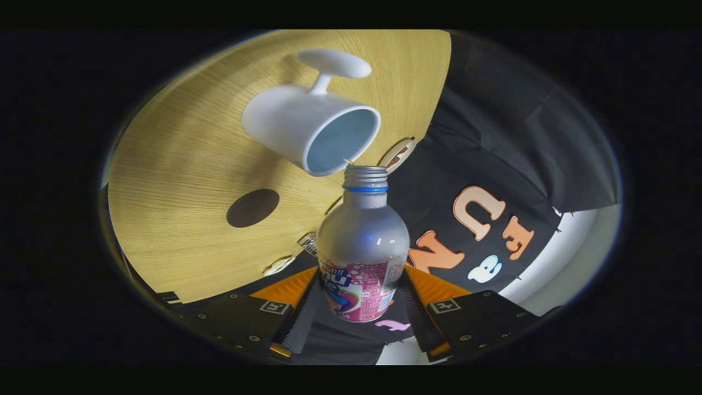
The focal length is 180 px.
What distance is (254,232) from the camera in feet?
0.997

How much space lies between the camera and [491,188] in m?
0.741

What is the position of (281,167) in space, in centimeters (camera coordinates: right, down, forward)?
(-10.2, -5.8, 22.4)

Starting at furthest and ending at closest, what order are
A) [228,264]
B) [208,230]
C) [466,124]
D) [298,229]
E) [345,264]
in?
[466,124], [298,229], [228,264], [208,230], [345,264]

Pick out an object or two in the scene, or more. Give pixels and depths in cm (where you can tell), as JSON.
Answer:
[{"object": "cup", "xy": [311, 128], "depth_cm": 8.6}, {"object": "worktop", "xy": [181, 164]}]

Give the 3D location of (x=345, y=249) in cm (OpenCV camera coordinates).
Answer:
(-0.6, 2.8, 9.5)

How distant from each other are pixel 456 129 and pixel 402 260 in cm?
90.4

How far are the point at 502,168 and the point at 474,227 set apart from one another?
413 millimetres

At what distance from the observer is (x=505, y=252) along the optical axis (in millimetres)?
687

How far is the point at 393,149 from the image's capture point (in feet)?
1.721

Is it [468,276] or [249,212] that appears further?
[468,276]

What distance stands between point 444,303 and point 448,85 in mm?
922

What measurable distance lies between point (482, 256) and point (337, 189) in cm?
81.2

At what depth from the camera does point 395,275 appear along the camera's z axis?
0.107m

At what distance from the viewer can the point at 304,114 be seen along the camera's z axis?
3.39 inches

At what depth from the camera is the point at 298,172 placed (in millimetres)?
264

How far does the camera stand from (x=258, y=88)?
0.312ft

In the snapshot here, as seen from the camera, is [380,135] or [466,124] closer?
[380,135]
